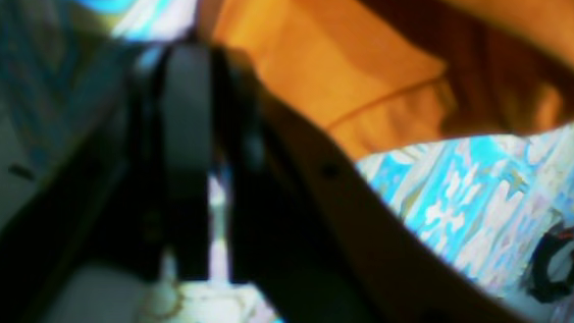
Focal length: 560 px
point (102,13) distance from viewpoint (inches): 3.9
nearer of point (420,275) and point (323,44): point (420,275)
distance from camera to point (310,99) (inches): 5.4
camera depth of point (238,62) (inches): 4.1
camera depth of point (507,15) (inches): 5.7
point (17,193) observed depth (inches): 36.7
